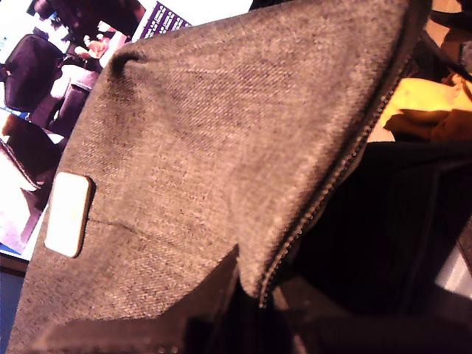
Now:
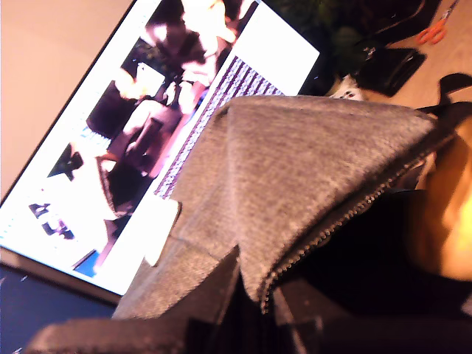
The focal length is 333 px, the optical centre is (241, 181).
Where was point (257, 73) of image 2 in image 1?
[184, 21]
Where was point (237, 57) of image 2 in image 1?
[160, 3]
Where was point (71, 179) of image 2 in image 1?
out of view
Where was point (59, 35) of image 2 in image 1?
out of view
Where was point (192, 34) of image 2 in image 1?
out of view
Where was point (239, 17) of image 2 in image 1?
out of view
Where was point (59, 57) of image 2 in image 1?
out of view
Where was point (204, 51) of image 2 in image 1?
out of view
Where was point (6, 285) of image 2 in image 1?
out of view
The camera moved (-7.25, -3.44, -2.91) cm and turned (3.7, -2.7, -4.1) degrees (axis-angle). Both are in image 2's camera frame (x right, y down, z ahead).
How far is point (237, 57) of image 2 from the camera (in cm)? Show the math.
Same point in image 1: (160, 3)
Lens distortion: small
Corrected for the turn = (160, 3) rotated by (-3.7, 2.7, 4.1) degrees = (190, 27)
Disparity in x = 190 - 237 = -47 px
Pixels from centre = 190 - 241 = -51 px
Depth = (focal length * move right - pixels from centre * move ahead) / disparity = (333 * (-7.25) - (-51) * (-2.91)) / (-47) = (-2414.25 - 148.41) / (-47) = -2562.66 / (-47) = 54.5 cm
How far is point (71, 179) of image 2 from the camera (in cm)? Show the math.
Same point in image 1: out of view, so can't triangulate
Estimated depth ≈ 47.4 cm
